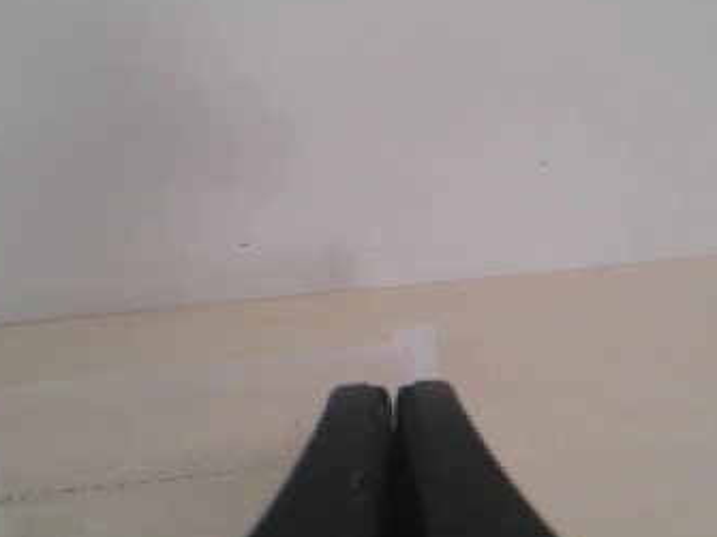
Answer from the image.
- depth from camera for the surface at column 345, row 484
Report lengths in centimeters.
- 9.4 cm from the camera.
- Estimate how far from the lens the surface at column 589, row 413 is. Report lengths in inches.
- The camera is 22.0 in from the surface at column 589, row 413.
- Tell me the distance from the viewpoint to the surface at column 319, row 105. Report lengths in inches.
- Looks like 26.2 in.
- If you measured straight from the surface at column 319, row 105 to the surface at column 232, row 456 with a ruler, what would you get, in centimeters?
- Around 23.7 cm.
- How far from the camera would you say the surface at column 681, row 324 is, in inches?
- The camera is 25.1 in from the surface at column 681, row 324.
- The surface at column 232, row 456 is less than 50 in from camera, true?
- Yes
